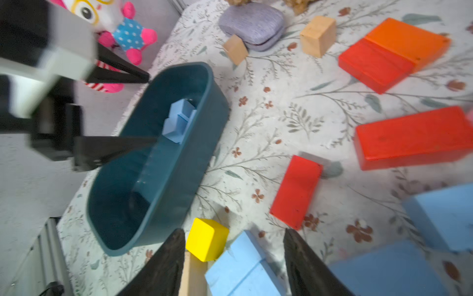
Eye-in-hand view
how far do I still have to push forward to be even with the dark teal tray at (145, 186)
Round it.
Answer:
~17 cm
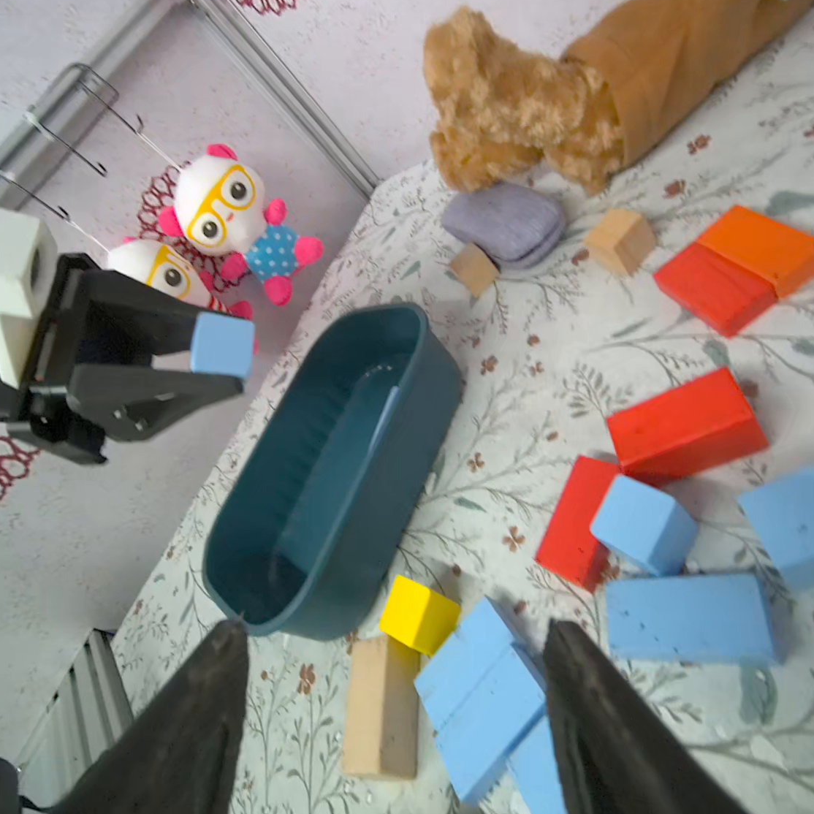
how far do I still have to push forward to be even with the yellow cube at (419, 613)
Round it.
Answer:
~13 cm
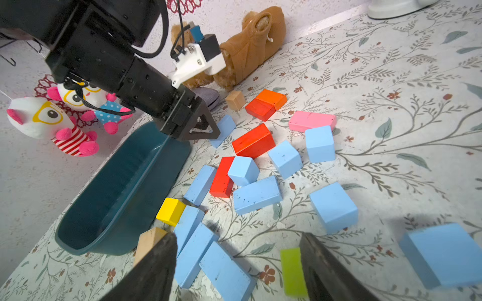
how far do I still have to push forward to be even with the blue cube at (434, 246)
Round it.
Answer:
~1 cm
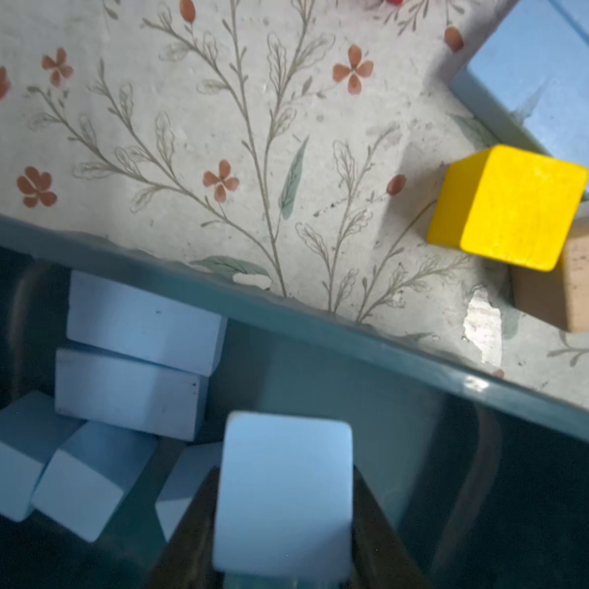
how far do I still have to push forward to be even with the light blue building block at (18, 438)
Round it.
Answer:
~3 cm
